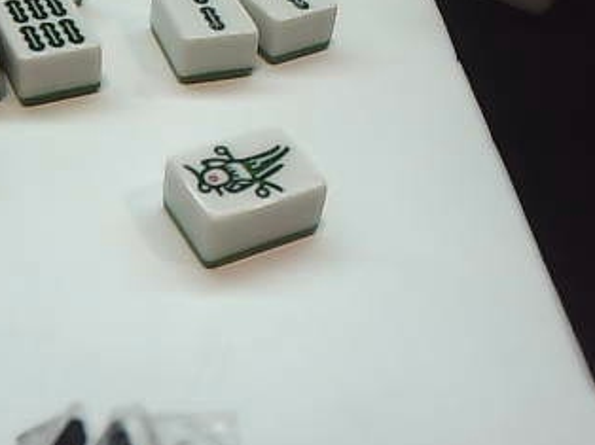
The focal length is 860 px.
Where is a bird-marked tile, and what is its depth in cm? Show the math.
Location: (247, 195)
Opposite edges: (172, 219), (315, 169)
Apparent span = √((315 − 172)² + (219 − 169)²) = 151 px
Real span ≈ 4.8 cm
Depth = focal length × real span / apparent span = 860 × 4.8 / 151 = 27.3 cm
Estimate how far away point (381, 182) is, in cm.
30.5
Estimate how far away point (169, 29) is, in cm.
34.5
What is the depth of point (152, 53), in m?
0.357
